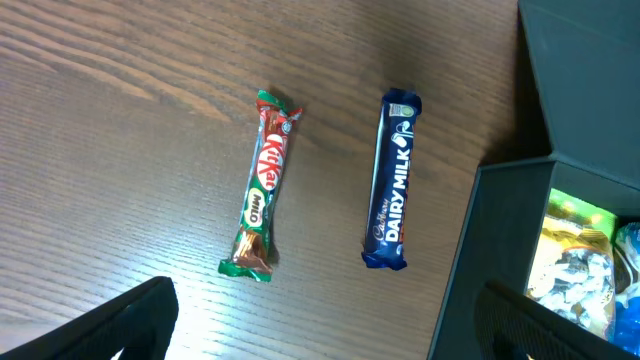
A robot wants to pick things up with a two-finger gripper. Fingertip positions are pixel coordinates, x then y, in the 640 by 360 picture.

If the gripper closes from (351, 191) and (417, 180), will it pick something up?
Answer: Yes

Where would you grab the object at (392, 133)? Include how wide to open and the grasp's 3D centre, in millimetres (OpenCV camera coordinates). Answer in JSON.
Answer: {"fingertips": [[361, 177], [411, 182]], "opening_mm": 44, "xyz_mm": [53, 0, 272]}

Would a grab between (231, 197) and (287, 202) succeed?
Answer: Yes

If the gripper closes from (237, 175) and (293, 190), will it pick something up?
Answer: Yes

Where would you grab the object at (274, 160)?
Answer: [[235, 182], [291, 191]]

